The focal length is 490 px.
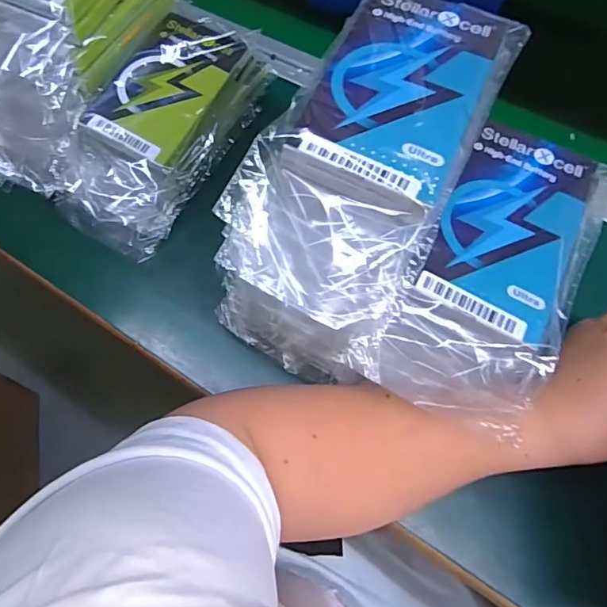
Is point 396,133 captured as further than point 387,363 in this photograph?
No

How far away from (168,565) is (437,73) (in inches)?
10.06

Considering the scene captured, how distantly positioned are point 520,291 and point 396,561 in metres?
0.303

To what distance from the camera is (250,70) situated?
402 millimetres

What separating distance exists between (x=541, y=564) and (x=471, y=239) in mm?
262

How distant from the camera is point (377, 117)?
24.8cm

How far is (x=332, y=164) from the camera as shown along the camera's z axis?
0.239m

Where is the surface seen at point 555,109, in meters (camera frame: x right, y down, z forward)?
(0.326, -0.267, 0.704)

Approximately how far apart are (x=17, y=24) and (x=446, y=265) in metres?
0.344

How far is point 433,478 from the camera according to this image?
0.323 meters

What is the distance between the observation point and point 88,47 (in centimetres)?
31.2

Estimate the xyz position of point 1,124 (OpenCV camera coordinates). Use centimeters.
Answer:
(-24.0, -14.2, 33.5)

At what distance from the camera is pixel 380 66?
25.9 cm

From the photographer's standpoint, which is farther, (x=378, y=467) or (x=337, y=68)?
(x=378, y=467)

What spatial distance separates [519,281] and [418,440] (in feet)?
0.355

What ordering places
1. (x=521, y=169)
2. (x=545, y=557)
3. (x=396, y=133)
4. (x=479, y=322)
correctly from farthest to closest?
1. (x=545, y=557)
2. (x=521, y=169)
3. (x=479, y=322)
4. (x=396, y=133)

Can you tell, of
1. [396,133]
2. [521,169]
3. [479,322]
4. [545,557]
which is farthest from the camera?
[545,557]

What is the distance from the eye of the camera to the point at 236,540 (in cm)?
20.3

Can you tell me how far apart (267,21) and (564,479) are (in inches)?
20.52

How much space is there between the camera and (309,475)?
29.6cm

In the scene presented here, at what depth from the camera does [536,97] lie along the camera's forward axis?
0.706m

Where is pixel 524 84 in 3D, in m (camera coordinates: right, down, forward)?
(0.292, -0.306, 0.705)

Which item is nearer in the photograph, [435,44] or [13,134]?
[435,44]
